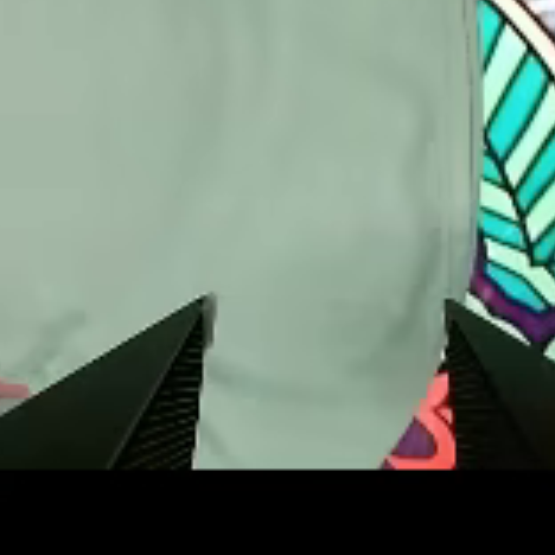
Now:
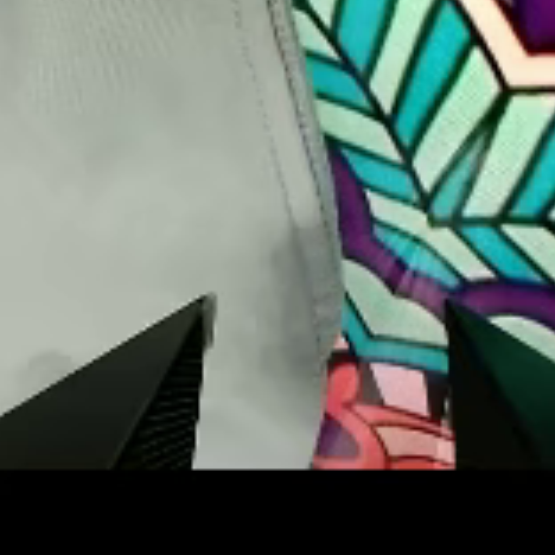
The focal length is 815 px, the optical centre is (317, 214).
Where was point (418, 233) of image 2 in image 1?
[520, 270]
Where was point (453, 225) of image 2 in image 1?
[547, 265]
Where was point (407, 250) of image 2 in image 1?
[509, 283]
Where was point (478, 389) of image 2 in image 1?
on the gripper
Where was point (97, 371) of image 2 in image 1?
on the gripper
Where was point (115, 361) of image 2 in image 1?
on the gripper
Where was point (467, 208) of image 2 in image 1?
out of view
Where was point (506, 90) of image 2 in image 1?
out of view
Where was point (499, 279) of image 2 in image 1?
out of view
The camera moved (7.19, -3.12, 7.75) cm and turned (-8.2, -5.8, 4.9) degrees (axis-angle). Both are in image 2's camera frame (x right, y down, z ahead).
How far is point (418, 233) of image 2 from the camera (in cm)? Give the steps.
In image 1: (520, 270)
Lens distortion: small
Without the rotation = (520, 270) rotated by (8.2, 5.8, -4.9) degrees = (610, 131)
Shift in x = 610 - 418 = 192 px
Pixels from centre = 610 - 317 = 293 px
Depth = (focal length * move right - pixels from centre * move ahead) / shift = (815 * 7.19 - 293 * 7.75) / 192 = (5859.85 - 2270.75) / 192 = 3589.1 / 192 = 18.7 cm
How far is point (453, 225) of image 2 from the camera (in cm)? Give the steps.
In image 1: (547, 265)
Lens distortion: small
Without the rotation = (547, 265) rotated by (8.2, 5.8, -4.9) degrees = (639, 124)
Shift in x = 639 - 453 = 186 px
Pixels from centre = 639 - 317 = 322 px
Depth = (focal length * move right - pixels from centre * move ahead) / shift = (815 * 7.19 - 322 * 7.75) / 186 = (5859.85 - 2495.5) / 186 = 3364.35 / 186 = 18.1 cm
